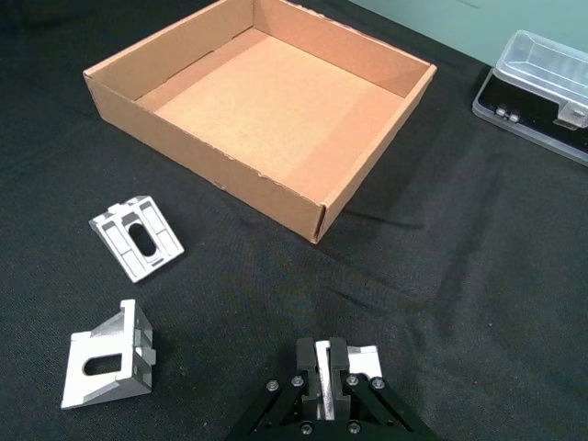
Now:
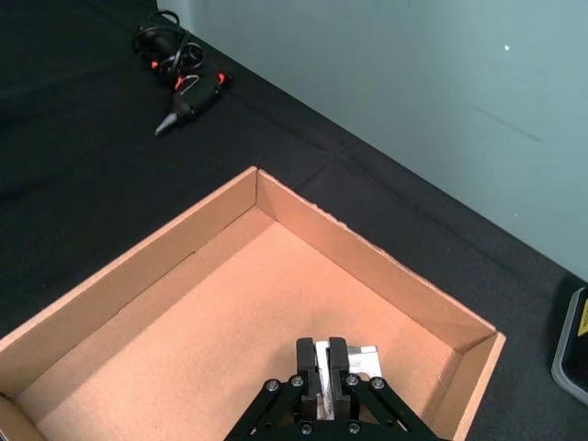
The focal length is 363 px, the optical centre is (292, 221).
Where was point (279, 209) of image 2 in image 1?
[272, 21]
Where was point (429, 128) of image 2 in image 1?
[385, 14]
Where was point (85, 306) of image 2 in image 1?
[150, 58]
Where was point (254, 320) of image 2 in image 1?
[265, 83]
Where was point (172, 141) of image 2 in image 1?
out of view
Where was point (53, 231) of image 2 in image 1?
[102, 42]
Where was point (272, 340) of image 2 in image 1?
[279, 92]
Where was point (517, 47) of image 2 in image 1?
out of view
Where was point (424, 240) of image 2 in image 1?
hidden
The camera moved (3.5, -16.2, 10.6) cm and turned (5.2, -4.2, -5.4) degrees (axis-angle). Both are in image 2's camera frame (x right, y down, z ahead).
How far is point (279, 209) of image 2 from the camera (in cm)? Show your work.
Same point in image 1: (272, 21)
Lens distortion: small
Corrected for the turn = (272, 21) rotated by (-5.2, 4.2, 5.4) degrees = (315, 62)
Parallax in y = 62 − 209 = -147 px
Pixels from centre = 62 − 221 = -159 px
Depth = (focal length × move down − pixels from centre × move ahead) / parallax = (363 × (-16.2) − (-159) × 10.6) / (-147) = (-5880.6 − (-1685.4)) / (-147) = -4195.2 / (-147) = 28.5 cm
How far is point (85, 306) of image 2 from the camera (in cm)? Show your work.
Same point in image 1: (150, 58)
Lens distortion: small
Corrected for the turn = (150, 58) rotated by (-5.2, 4.2, 5.4) degrees = (198, 89)
Parallax in y = 89 − 306 = -217 px
Pixels from centre = 89 − 221 = -132 px
Depth = (focal length × move down − pixels from centre × move ahead) / parallax = (363 × (-16.2) − (-132) × 10.6) / (-217) = (-5880.6 − (-1399.2)) / (-217) = -4481.4 / (-217) = 20.7 cm
